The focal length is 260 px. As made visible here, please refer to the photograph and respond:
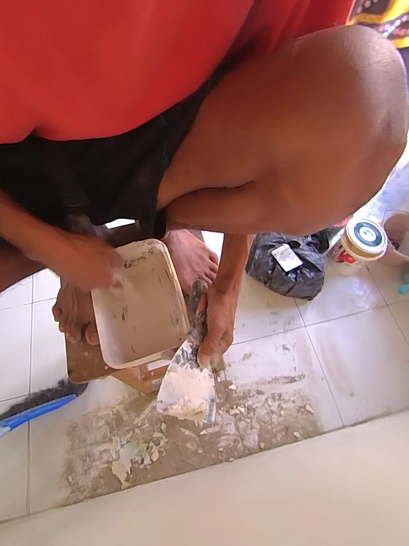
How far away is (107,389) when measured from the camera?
3.613 feet

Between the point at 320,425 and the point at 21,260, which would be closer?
the point at 21,260

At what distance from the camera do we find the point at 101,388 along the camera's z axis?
3.618 ft

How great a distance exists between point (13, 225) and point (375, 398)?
1311mm

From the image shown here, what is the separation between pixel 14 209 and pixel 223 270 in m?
0.26

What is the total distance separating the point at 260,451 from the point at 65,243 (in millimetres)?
1077

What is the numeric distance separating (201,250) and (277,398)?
83.4cm

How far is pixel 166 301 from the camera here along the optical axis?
19.80 inches

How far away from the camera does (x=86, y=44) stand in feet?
0.54

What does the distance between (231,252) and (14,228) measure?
261mm

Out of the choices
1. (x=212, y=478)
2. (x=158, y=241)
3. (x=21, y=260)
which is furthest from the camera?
(x=212, y=478)

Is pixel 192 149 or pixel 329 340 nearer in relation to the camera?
pixel 192 149

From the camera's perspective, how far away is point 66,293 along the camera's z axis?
47.7 cm

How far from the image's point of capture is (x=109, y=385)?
1.11 m

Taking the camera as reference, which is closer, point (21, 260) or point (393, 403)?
point (21, 260)

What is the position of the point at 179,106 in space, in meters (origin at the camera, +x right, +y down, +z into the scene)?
(-0.024, -0.157, 0.249)

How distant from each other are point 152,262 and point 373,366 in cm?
108.1

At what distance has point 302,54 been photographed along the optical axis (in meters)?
0.15

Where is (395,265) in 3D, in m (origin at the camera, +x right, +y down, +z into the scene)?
(0.857, -0.036, 1.183)

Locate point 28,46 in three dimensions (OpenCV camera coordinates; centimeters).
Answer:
(-10.4, -13.4, 15.5)

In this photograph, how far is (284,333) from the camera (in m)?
1.17

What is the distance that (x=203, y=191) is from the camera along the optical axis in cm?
24.2

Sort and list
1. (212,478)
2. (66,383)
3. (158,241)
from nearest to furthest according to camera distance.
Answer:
(158,241) → (212,478) → (66,383)
